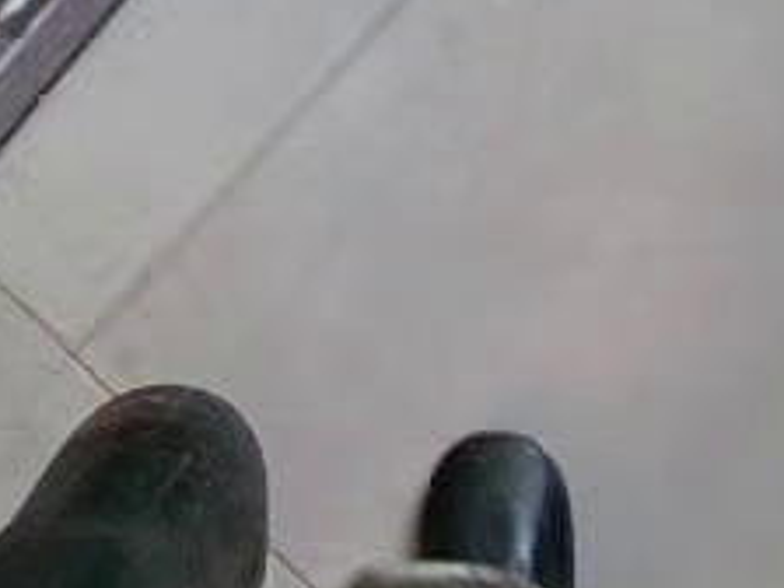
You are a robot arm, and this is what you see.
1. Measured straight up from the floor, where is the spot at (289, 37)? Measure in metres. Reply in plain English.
Its height is 0.000 m.
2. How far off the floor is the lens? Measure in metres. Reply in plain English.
It's 0.649 m up.
